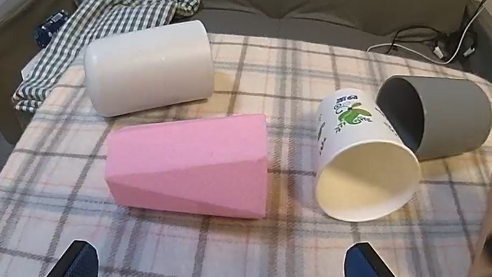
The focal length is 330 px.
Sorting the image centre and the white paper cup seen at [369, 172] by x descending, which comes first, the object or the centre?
the object

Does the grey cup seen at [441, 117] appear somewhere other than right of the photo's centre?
no

